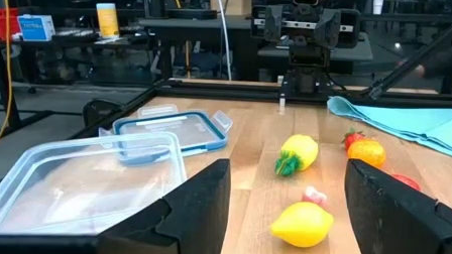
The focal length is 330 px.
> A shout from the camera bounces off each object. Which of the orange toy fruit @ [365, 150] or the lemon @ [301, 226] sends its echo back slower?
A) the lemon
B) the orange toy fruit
B
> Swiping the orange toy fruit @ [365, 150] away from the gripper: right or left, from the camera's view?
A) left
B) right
B
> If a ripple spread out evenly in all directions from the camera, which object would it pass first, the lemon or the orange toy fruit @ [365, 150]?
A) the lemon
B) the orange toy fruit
A
